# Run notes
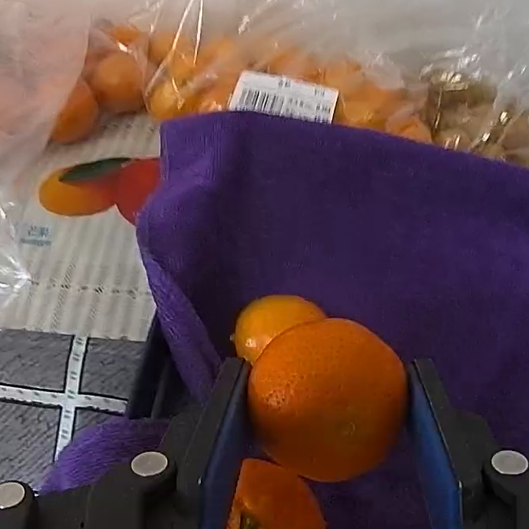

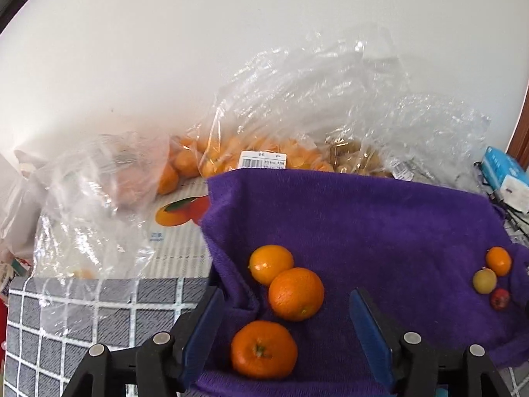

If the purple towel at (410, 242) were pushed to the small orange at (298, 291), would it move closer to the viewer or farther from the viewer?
closer

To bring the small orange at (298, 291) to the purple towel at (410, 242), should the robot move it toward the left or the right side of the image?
right

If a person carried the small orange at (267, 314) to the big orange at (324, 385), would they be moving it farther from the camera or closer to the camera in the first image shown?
closer

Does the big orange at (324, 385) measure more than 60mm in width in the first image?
no

